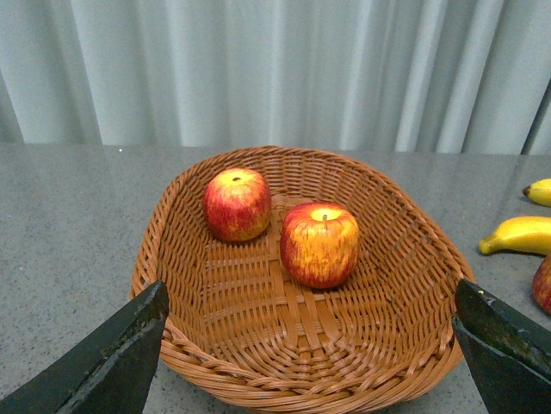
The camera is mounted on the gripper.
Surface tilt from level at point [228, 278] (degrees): 4
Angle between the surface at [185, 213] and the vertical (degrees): 26
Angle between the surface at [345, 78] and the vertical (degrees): 1
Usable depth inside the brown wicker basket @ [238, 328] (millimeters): 56
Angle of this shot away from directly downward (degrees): 61
